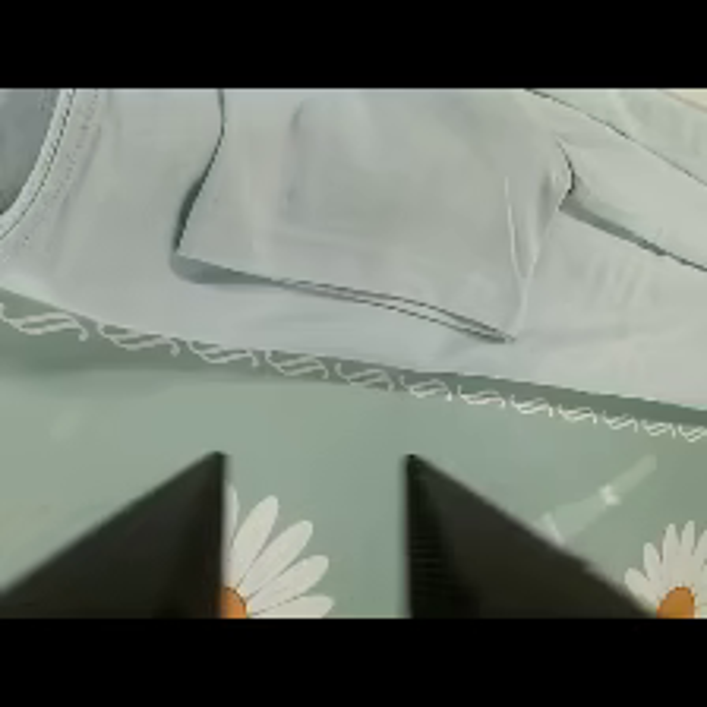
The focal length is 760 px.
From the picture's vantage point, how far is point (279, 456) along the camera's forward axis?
1.051 feet

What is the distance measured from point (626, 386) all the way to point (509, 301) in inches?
3.93

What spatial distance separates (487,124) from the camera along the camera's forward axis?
1.165ft

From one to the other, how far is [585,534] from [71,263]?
305 millimetres

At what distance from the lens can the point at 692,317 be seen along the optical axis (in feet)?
1.447

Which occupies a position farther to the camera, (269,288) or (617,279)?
(617,279)

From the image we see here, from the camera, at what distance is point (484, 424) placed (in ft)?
1.228

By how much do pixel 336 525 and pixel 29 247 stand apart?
0.172 m

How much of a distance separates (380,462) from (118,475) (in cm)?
11.9

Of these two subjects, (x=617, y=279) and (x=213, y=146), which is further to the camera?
(x=617, y=279)

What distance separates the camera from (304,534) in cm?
33.0

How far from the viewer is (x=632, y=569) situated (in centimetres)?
44.1

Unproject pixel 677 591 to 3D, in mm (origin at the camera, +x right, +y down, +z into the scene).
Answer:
(213, 138, 464)

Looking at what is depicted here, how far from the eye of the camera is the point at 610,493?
0.425 metres

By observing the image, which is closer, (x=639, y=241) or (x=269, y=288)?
(x=269, y=288)

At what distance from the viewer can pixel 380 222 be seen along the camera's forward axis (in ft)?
1.094

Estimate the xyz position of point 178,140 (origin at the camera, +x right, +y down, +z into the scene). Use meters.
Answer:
(-0.057, -0.085, 0.286)

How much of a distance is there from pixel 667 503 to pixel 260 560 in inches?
10.42

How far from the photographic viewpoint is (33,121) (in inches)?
10.27

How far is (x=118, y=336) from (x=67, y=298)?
23mm

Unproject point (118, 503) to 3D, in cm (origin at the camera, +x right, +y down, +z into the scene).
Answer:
(-8.0, 5.2, 28.8)
